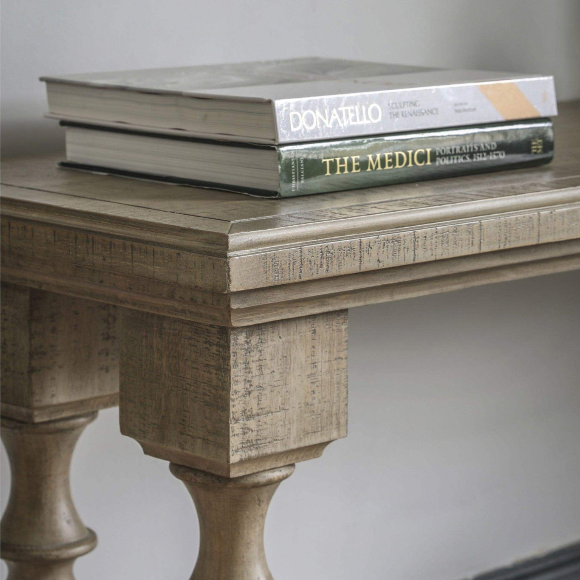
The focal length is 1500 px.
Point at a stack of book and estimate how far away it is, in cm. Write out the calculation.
Location: (302, 124)
Edges: (62, 124), (549, 124)
Apparent size = 549 - 62 = 487 px
Real size ≈ 35.0 cm
Distance from the camera = focal length * real size / apparent size = 1500 * 35.0 / 487 = 107.8 cm
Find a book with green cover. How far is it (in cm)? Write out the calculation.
Location: (308, 156)
Edges: (61, 163), (551, 153)
Apparent size = sqrt((551 - 61)^2 + (163 - 153)^2) = 490 px
Real size ≈ 35.1 cm
Distance from the camera = focal length * real size / apparent size = 1500 * 35.1 / 490 = 107.4 cm
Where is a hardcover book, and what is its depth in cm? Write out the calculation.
Location: (299, 99)
Edges: (48, 99), (553, 96)
Apparent size = sqrt((553 - 48)^2 + (99 - 96)^2) = 505 px
Real size ≈ 36.4 cm
Distance from the camera = focal length * real size / apparent size = 1500 * 36.4 / 505 = 108.1 cm
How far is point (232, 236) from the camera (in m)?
0.90
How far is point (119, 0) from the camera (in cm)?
134.0
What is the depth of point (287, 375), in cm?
95.6
